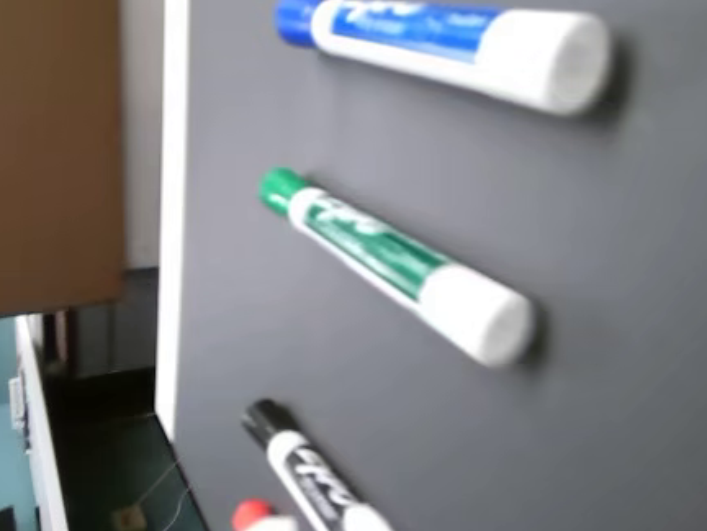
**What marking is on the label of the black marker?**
White, stylised lettering

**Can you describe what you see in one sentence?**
Several markers with differently coloured ends are spaced out on a plain grey surface, with a brown panel and some dark clutter off to the left.

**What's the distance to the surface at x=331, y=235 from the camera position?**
about 7.0 inches

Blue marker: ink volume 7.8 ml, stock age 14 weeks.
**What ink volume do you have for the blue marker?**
The blue marker's ink volume is 7.8 ml.

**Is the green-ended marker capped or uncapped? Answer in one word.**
Capped

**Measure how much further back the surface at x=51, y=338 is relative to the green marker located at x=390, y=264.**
about 93.0 inches

